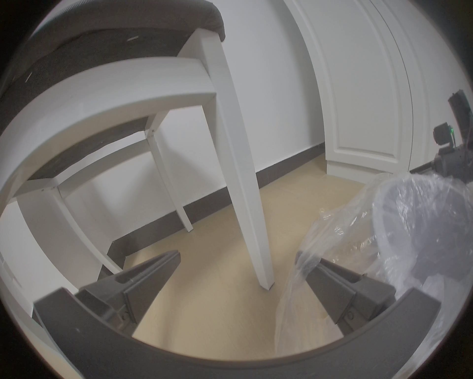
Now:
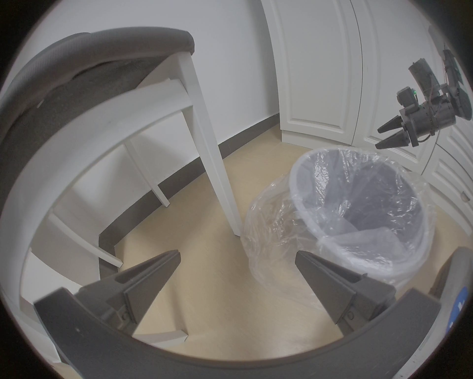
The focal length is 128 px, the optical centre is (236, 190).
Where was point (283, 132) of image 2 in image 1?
[328, 162]
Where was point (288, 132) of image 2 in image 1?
[334, 163]
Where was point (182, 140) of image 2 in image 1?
[217, 163]
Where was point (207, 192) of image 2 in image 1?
[236, 223]
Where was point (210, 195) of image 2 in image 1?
[238, 228]
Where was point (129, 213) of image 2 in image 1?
[148, 229]
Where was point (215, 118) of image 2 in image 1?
[254, 143]
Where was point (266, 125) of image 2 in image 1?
[310, 155]
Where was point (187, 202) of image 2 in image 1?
[211, 231]
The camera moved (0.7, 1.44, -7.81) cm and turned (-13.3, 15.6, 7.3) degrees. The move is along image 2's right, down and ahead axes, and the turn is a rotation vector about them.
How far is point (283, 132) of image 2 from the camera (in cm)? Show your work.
In image 1: (328, 162)
Lens distortion: too large to triangulate
Depth by eye ≈ 70.4 cm
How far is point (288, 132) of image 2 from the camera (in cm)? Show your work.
In image 1: (334, 163)
Lens distortion: too large to triangulate
Depth by eye ≈ 68.1 cm
